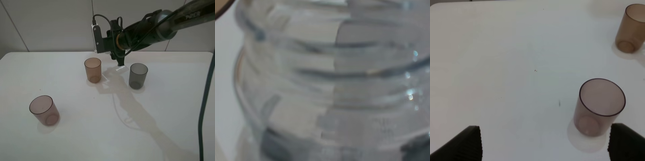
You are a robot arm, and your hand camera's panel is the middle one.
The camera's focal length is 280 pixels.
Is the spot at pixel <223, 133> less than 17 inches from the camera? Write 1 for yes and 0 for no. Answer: 1
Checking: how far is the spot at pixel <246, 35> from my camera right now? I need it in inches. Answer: 9.3
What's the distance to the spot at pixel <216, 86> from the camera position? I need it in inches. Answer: 8.6
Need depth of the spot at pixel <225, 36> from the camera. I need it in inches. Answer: 8.6
